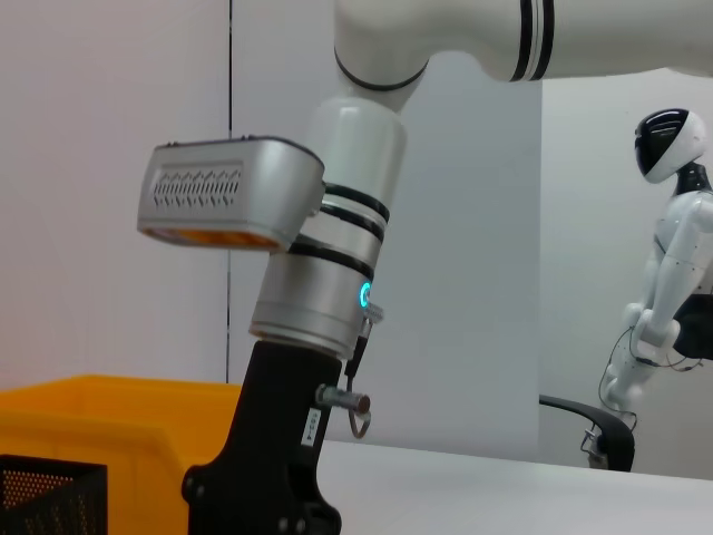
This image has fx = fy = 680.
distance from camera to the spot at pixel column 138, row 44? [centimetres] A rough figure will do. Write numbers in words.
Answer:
seventy-four centimetres
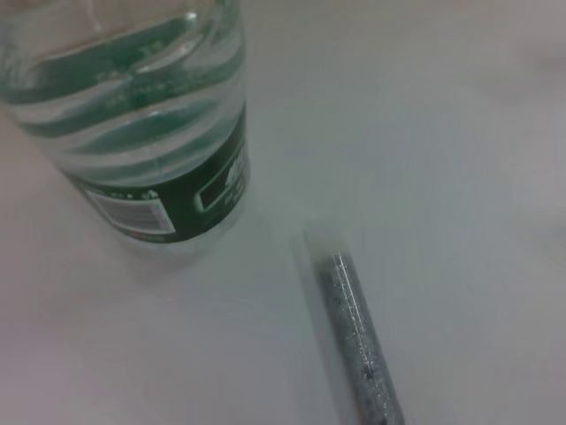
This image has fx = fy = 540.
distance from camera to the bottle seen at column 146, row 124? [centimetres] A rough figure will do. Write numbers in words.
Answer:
twelve centimetres
